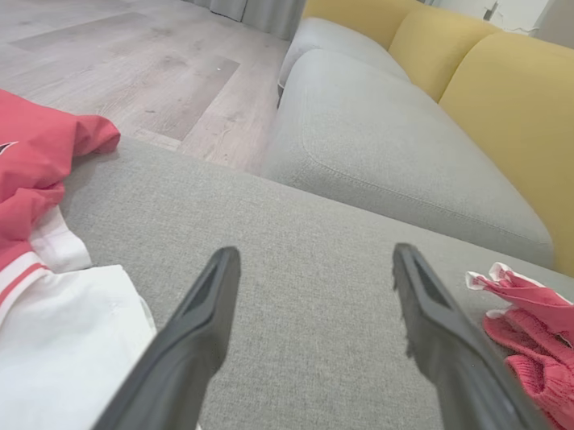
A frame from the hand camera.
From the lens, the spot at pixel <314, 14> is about 2.7 m away.
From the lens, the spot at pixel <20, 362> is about 0.2 m away.
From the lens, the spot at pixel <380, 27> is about 2.7 m away.
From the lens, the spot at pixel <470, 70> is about 1.5 m away.
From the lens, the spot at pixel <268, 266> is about 0.3 m away.
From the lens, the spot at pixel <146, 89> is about 1.5 m away.
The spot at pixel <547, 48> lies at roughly 1.1 m from the camera.
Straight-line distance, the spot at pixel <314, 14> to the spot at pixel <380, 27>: 0.5 m.
